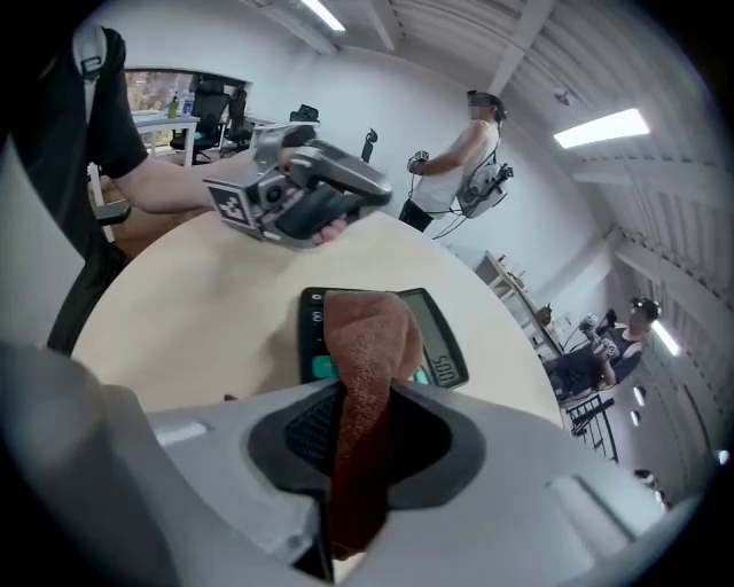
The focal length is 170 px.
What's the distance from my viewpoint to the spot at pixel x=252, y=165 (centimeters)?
Looks like 12.8 cm.
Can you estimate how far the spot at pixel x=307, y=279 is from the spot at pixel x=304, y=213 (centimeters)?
7.5 cm or so.
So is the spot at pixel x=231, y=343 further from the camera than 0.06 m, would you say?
Yes.
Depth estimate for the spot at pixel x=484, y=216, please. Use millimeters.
2377 mm.
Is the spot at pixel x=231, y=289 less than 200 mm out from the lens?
Yes.
